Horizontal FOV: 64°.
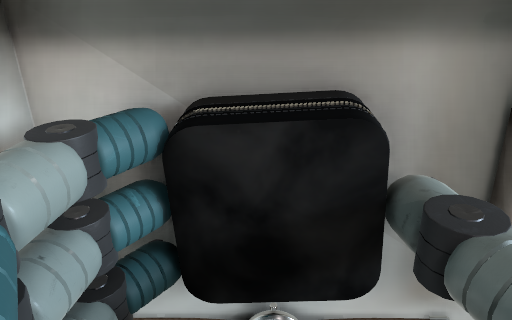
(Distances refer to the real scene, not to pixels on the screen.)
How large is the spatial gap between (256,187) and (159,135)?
0.160 ft

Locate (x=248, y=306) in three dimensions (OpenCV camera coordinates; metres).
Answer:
(-0.005, 0.099, 0.274)

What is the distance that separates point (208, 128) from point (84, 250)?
68 mm

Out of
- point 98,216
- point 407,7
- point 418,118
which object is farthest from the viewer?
point 418,118

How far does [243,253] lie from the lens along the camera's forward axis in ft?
0.648

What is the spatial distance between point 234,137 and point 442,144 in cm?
12.2

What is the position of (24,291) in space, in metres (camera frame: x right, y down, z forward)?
(-0.072, 0.041, 0.126)

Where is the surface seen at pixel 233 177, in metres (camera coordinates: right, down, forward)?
(-0.010, 0.008, 0.181)

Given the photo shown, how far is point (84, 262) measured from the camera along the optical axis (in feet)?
0.504

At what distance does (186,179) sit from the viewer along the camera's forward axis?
182 millimetres

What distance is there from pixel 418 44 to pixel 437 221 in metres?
0.095

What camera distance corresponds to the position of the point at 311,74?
0.210 meters

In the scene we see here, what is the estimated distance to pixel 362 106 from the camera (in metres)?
0.193

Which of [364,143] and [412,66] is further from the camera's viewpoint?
[412,66]

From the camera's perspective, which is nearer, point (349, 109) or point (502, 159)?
point (349, 109)

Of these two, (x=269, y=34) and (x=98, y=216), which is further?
(x=269, y=34)

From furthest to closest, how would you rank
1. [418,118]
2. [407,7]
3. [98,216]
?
[418,118] → [407,7] → [98,216]

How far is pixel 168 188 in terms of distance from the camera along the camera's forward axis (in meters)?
0.185

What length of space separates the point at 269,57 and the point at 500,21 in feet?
0.371

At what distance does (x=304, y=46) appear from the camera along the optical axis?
205 millimetres

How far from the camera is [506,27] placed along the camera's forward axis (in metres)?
0.198

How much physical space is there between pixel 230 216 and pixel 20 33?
141 mm

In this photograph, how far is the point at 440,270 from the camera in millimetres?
157
